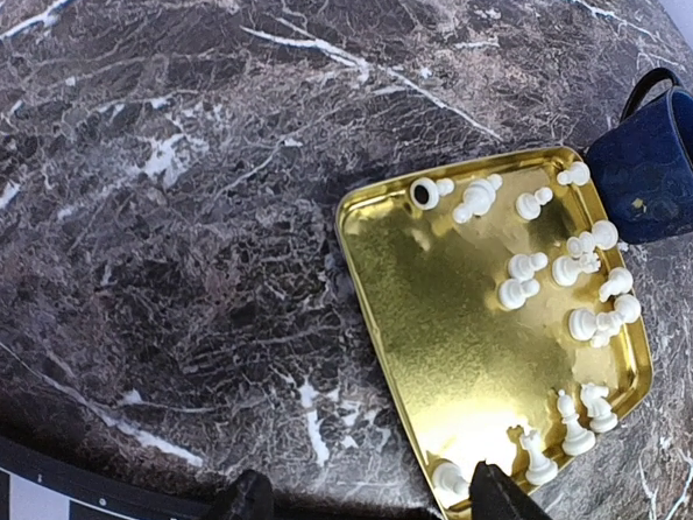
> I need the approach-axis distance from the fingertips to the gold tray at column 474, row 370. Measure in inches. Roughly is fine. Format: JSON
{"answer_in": 4}
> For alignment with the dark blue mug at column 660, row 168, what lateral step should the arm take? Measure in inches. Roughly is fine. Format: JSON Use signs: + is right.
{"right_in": 7}
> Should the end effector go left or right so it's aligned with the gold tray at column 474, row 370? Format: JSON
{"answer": "right"}
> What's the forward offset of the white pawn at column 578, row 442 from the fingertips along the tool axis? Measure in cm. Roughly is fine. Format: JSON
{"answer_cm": 7}
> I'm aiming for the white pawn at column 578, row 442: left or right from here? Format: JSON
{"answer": "right"}
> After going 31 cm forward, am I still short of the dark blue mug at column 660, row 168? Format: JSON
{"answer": false}
